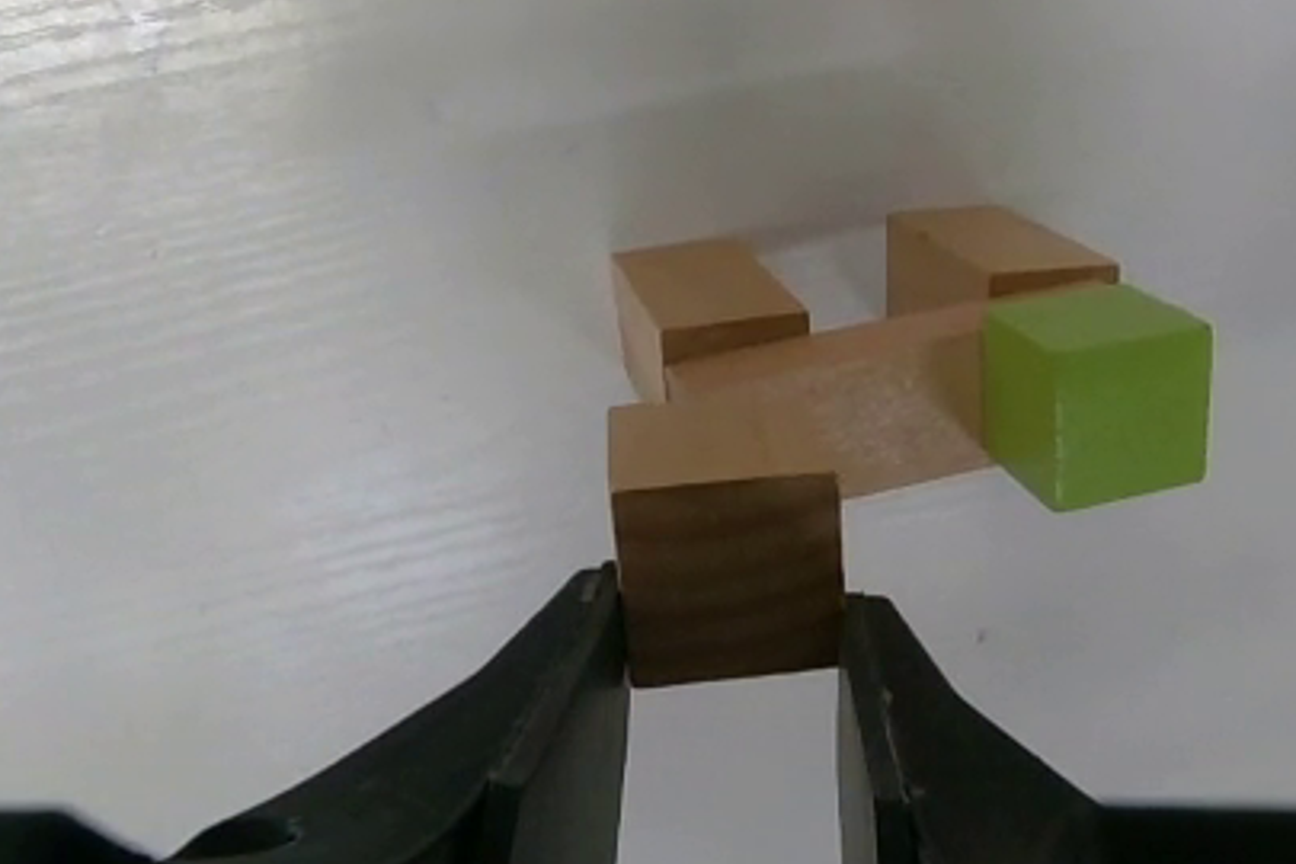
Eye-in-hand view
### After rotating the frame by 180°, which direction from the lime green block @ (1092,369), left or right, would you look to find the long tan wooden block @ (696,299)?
Right

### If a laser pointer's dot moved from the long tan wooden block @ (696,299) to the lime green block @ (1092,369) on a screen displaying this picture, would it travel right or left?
Right

